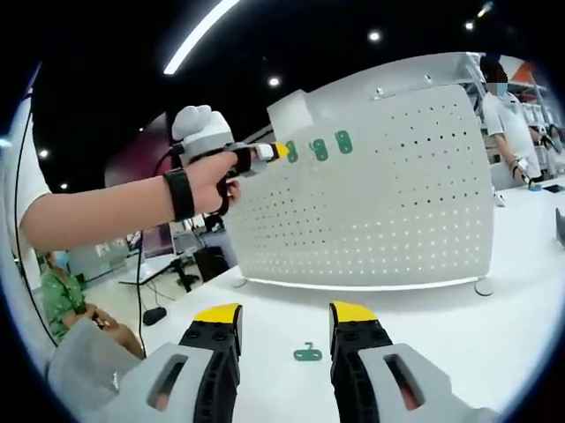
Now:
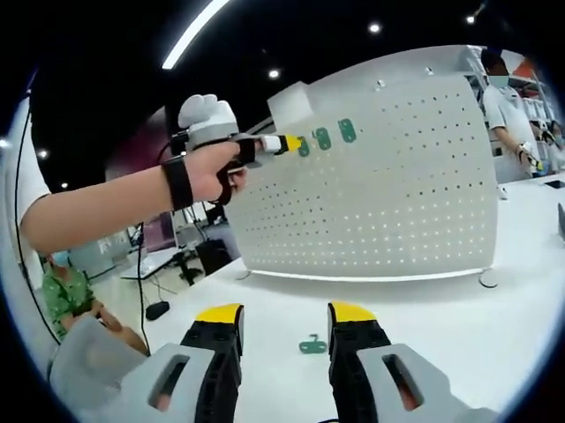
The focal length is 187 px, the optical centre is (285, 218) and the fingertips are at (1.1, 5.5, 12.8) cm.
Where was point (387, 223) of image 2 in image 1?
[383, 233]
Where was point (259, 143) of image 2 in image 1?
[254, 152]
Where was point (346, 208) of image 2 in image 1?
[342, 218]
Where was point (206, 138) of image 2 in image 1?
[201, 149]
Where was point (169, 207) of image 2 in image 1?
[170, 216]
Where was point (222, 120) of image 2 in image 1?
[217, 130]
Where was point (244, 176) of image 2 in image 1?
[241, 186]
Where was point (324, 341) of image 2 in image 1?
[319, 348]
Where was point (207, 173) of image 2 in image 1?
[207, 183]
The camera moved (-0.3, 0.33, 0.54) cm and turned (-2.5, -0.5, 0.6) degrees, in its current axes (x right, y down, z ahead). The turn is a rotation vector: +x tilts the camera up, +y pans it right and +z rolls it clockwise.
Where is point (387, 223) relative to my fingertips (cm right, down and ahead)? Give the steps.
Same point in image 1: (383, 233)
Lens distortion: too large to triangulate
Depth by eye ≈ 31.3 cm
Right of the camera ≈ 19.2 cm
Down from the camera ≈ 1.0 cm
Offset = (right, down, depth) − fingertips = (19.2, 1.0, 31.3) − (1.1, 5.5, 12.8) = (18.1, -4.5, 18.5) cm
Would the fingertips close on that exact spot? no
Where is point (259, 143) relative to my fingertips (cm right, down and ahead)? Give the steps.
Same point in image 1: (254, 152)
Lens distortion: small
With the camera's turn undone = (254, 152) rotated by (2.5, 0.5, -0.6) degrees = (254, 143)
Parallax in x = 254 − 259 = -5 px, too small to triangulate
Depth by eye ≈ 24.1 cm
Right of the camera ≈ -3.7 cm
Down from the camera ≈ -10.4 cm
Offset = (right, down, depth) − fingertips = (-3.7, -10.4, 24.1) − (1.1, 5.5, 12.8) = (-4.8, -15.9, 11.3) cm
Would the fingertips close on that exact spot? no
